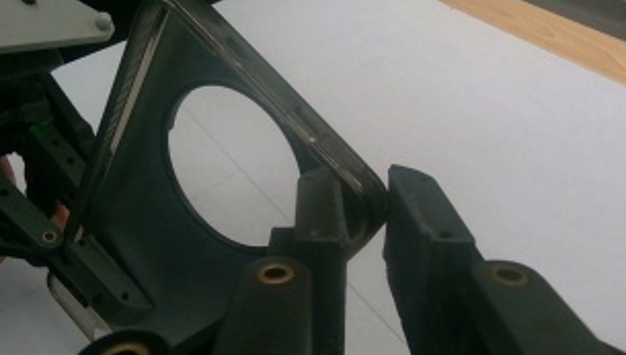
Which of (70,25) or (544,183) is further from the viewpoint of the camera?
(544,183)

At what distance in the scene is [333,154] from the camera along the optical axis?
106 millimetres

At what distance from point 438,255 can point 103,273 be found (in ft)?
0.454

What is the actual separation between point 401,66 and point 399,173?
0.334 m

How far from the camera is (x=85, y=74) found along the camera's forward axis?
0.451 meters

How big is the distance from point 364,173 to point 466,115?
11.39 inches

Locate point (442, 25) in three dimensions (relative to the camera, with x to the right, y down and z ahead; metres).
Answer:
(0.133, -0.157, 0.458)

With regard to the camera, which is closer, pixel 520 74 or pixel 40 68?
pixel 40 68

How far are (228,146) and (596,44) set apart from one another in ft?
1.264

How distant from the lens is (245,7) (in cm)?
51.4

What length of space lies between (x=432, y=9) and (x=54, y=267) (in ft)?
1.442

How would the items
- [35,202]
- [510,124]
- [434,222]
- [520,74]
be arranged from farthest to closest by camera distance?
[520,74]
[510,124]
[35,202]
[434,222]

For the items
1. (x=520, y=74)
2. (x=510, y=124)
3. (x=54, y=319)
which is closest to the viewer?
(x=54, y=319)

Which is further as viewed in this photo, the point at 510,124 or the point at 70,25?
the point at 510,124

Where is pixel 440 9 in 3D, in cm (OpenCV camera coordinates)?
(13.7, -18.1, 47.8)

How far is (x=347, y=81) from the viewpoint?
41.0 cm

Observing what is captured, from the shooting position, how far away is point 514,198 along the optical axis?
1.014 ft

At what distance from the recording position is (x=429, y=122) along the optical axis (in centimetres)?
36.6

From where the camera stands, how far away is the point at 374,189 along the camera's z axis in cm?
10.6

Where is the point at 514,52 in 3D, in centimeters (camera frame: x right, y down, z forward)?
(19.1, -11.9, 41.8)

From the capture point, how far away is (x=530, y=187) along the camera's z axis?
314 mm

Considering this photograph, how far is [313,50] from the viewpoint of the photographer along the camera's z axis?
1.467 ft

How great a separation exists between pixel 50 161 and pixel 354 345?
179mm
